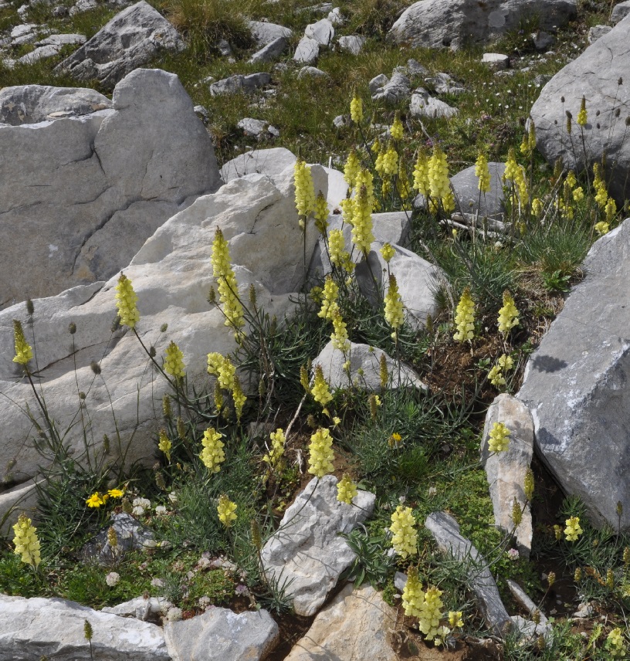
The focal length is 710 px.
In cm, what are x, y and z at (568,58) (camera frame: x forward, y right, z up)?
(1084, 389, 417)

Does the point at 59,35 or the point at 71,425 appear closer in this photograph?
the point at 71,425

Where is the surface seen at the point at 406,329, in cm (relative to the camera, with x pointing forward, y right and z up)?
(563, 73, 1)

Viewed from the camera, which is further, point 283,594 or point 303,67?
point 303,67

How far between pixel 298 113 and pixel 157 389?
6.24m

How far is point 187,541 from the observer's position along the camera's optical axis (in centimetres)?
442

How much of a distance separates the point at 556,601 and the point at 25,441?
142 inches

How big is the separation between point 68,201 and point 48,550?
11.9ft

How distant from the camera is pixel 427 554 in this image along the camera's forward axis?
4066 mm

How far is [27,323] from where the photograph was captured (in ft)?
17.3

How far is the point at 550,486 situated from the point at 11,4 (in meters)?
18.5

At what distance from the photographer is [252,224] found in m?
6.08

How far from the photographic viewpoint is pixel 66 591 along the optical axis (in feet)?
13.8

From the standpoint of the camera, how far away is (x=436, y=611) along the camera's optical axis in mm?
3453

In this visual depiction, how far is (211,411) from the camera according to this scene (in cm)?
522

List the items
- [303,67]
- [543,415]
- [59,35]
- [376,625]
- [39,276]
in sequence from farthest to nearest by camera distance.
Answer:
[59,35] → [303,67] → [39,276] → [543,415] → [376,625]

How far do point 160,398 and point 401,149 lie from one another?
4.95 metres

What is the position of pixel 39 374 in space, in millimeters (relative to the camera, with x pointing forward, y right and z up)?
(5219, -2031, -328)

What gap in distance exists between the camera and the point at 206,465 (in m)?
4.11

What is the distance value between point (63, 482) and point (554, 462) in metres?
3.20

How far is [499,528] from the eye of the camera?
4.22 meters

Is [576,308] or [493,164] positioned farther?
[493,164]

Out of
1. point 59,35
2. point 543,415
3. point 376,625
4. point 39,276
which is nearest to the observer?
point 376,625
